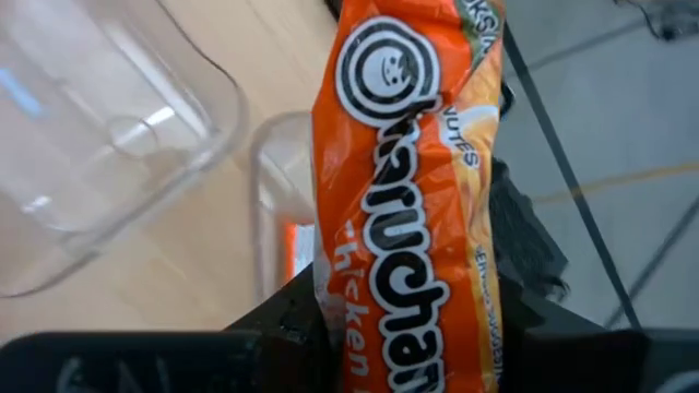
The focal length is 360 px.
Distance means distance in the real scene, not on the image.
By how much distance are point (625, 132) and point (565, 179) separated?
54.5cm

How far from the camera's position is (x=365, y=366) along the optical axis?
6.2 cm

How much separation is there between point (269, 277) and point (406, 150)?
0.954 feet

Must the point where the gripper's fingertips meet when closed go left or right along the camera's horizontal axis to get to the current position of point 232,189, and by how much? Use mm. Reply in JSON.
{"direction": "left", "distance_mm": 114}

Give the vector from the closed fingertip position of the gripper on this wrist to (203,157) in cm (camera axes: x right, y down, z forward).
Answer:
(-13.5, -5.2, 18.8)

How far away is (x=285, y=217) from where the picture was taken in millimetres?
329

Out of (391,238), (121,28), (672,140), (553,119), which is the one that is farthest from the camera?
(672,140)

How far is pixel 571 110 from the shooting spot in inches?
67.23

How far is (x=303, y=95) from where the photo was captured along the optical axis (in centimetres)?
32.7

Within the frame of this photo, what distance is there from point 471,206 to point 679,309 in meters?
3.131

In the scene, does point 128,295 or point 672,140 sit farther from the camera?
point 672,140

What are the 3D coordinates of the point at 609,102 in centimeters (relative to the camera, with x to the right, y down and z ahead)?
(135.4, -50.2, 182.7)

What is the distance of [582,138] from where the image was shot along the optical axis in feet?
5.761

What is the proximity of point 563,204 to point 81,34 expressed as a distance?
1.929m

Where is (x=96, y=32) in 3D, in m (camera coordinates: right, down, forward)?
(-0.190, -0.124, 0.260)

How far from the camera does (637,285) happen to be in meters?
2.048

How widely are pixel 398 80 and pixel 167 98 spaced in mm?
277

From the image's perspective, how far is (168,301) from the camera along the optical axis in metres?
0.293

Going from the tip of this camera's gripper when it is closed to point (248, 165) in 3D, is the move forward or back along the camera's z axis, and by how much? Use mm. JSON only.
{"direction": "forward", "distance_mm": 203}

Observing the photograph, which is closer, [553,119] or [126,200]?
[126,200]

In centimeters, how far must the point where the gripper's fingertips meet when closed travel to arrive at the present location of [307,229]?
20.8

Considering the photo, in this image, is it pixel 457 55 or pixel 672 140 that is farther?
pixel 672 140

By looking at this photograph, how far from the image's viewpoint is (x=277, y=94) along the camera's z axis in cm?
31.8

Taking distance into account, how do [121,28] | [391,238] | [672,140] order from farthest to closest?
1. [672,140]
2. [121,28]
3. [391,238]

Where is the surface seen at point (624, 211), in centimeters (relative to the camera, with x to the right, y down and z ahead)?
(152.0, 7.4, 194.4)

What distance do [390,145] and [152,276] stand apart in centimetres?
29.1

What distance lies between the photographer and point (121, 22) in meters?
0.266
